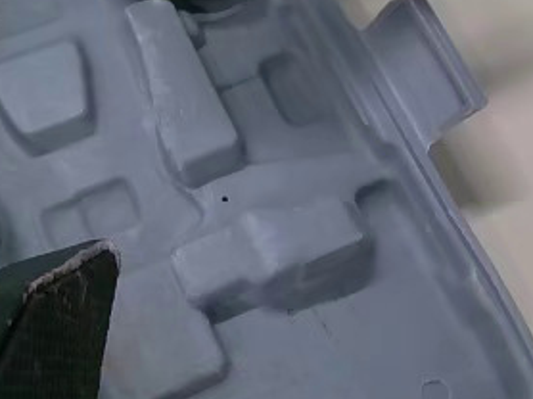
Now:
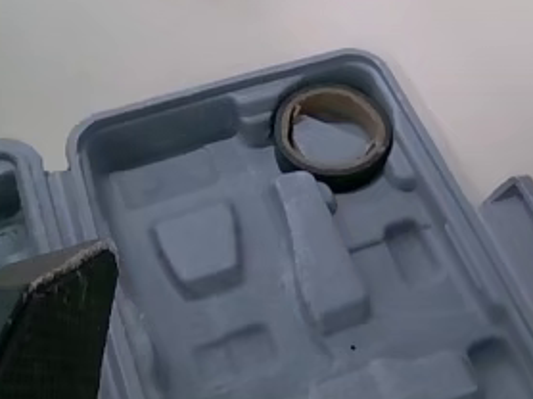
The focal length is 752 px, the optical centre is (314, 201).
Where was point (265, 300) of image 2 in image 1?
[123, 150]
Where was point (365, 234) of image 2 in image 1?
[236, 70]
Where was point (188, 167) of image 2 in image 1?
[25, 0]
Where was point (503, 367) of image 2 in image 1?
[394, 208]
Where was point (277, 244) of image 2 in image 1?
[134, 86]
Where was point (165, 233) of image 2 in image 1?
out of view
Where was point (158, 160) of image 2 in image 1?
out of view
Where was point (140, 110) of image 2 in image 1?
out of view
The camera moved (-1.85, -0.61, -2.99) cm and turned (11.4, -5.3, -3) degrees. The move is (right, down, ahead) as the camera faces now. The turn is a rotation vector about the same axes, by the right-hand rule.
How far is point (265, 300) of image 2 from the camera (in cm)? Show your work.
Match in image 1: (123, 150)
Lens distortion: small
Corrected for the turn = (123, 150) rotated by (-11.4, 5.3, 3) degrees = (194, 292)
Parallax in x = 194 - 265 = -71 px
Pixels from centre = 194 - 314 = -120 px
Depth = (focal length * move right - pixels from centre * move ahead) / parallax = (752 * (-1.85) - (-120) * (-2.99)) / (-71) = (-1391.2 - 358.8) / (-71) = -1750 / (-71) = 24.6 cm
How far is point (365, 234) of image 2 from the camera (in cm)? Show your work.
Match in image 1: (236, 70)
Lens distortion: small
Corrected for the turn = (236, 70) rotated by (-11.4, 5.3, 3) degrees = (310, 219)
Parallax in x = 310 - 365 = -55 px
Pixels from centre = 310 - 314 = -4 px
Depth = (focal length * move right - pixels from centre * move ahead) / parallax = (752 * (-1.85) - (-4) * (-2.99)) / (-55) = (-1391.2 - 11.96) / (-55) = -1403.16 / (-55) = 25.5 cm
